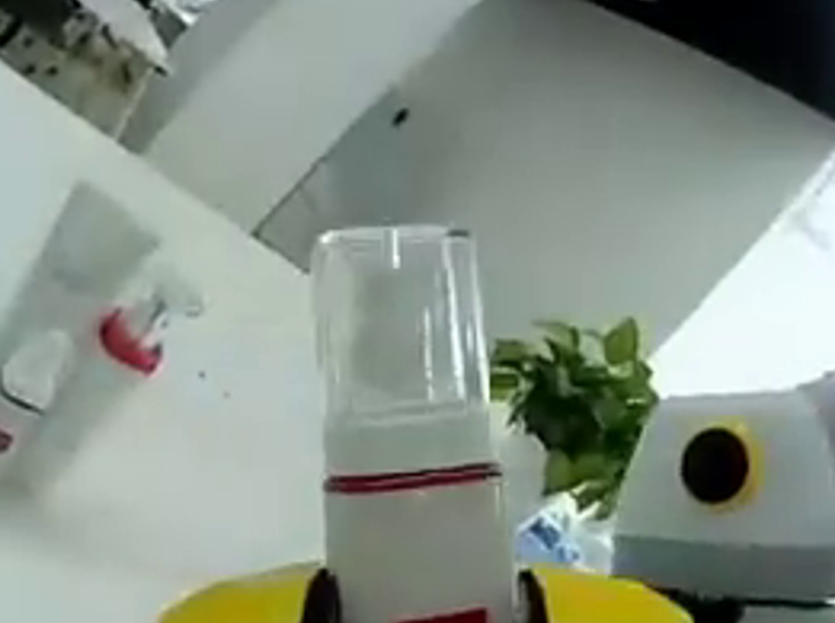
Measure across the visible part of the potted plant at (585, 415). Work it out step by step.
Real size: about 23.3 cm
Endpoints: (524, 433), (657, 395)
Apparent size = sqrt((657 - 524)^2 + (433 - 395)^2) = 138 px
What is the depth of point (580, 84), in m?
3.329
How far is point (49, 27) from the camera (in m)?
2.726
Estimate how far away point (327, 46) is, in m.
2.768
